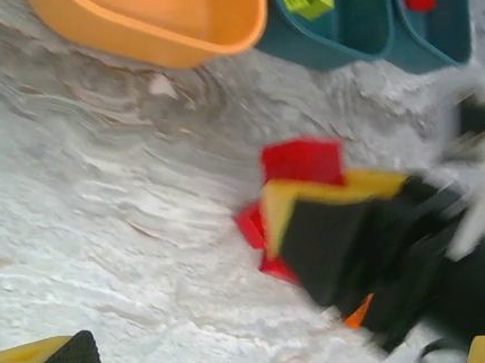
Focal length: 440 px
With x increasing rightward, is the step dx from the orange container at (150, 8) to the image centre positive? Yes.
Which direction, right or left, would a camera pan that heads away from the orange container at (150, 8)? Right.
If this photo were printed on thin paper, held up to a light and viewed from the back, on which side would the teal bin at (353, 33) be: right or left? Left.
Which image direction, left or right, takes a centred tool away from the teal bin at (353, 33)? Left.
